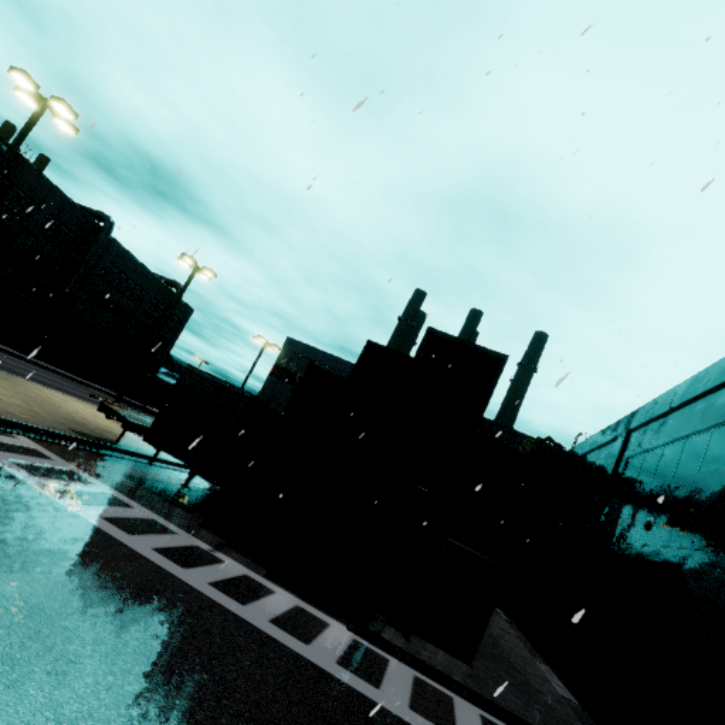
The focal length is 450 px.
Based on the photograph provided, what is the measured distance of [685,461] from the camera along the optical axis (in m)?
14.0

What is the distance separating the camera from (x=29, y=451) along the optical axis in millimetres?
11375

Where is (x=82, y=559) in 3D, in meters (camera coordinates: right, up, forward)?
(-4.38, -3.12, 6.78)

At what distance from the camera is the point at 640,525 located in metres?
14.7

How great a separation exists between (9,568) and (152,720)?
9.84ft

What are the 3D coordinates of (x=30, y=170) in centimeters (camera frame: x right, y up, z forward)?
(-2860, 1614, 3995)

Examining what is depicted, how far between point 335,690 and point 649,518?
11938 millimetres

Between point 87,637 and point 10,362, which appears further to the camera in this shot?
point 10,362

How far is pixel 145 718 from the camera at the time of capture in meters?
4.07

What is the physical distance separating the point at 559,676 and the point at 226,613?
13670mm

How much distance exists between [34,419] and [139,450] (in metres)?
4.91

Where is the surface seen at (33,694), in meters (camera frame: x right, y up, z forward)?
(-2.91, -2.94, 3.72)

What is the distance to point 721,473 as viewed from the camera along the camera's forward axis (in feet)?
38.1

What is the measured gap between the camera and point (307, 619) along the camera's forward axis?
8999mm

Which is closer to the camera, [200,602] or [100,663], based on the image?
[100,663]

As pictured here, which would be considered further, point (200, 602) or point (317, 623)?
point (317, 623)

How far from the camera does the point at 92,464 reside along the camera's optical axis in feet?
44.2

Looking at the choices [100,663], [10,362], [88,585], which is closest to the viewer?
[100,663]

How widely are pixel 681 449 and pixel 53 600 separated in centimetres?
1690

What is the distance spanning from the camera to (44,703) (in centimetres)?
368

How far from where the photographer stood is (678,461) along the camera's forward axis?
47.5 feet

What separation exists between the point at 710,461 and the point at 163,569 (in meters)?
14.2

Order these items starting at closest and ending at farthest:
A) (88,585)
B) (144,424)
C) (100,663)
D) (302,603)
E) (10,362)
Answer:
1. (100,663)
2. (88,585)
3. (302,603)
4. (144,424)
5. (10,362)
